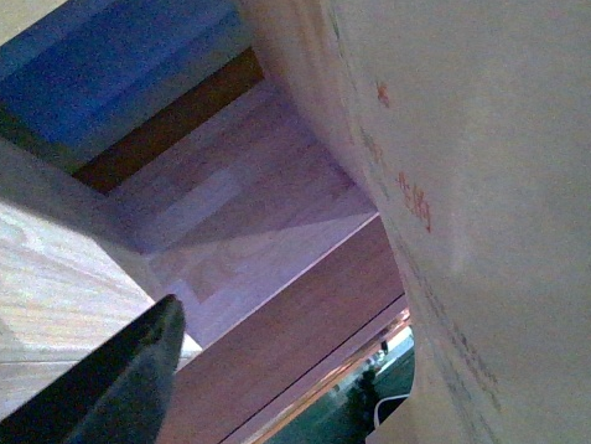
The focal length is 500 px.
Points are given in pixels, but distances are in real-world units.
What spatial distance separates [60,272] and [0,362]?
132 mm

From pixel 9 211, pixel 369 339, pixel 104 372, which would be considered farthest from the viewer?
pixel 369 339

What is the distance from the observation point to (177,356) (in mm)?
93

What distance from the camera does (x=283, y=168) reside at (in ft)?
2.428

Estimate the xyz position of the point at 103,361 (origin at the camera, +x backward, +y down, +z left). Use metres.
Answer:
(-0.079, 0.022, 0.030)

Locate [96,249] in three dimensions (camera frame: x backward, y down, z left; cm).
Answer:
(-59.5, 3.2, 23.3)

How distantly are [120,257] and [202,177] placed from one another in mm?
182

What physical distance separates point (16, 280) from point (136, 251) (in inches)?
12.56

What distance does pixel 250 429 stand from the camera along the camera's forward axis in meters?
0.703

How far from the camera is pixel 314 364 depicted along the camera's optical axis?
2.296ft

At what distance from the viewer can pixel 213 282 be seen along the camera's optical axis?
2.332 feet

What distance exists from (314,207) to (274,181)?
0.241ft

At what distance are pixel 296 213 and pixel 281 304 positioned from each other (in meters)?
0.130

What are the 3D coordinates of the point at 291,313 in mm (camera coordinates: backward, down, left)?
(-701, 128, 4)

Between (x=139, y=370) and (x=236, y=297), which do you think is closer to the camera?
(x=139, y=370)

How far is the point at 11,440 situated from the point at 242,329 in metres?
0.650

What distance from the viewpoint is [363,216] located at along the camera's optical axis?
27.51 inches

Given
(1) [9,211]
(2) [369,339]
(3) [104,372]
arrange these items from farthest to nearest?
(2) [369,339]
(1) [9,211]
(3) [104,372]

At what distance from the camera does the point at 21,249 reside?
1.464 feet

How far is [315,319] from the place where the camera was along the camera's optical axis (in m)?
0.700

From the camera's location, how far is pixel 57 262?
0.489m

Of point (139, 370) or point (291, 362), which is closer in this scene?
point (139, 370)

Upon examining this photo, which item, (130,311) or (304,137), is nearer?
(130,311)
